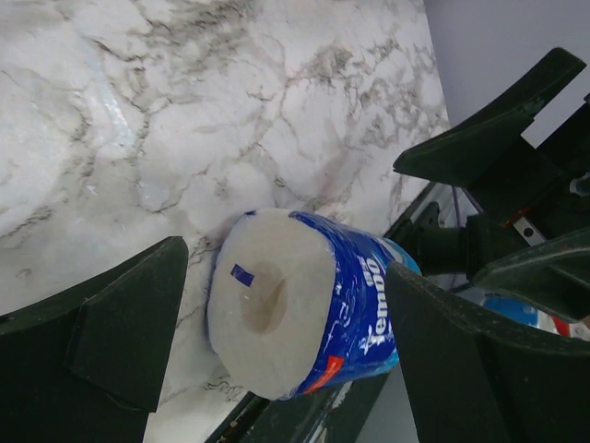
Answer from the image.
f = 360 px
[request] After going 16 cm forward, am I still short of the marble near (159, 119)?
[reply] No
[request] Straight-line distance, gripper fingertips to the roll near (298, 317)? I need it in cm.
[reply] 4.6 cm
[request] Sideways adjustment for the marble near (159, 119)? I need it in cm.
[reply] Left: 8.0 cm
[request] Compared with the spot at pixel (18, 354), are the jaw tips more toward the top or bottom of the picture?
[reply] Top
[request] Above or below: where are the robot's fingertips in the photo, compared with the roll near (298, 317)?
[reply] Above
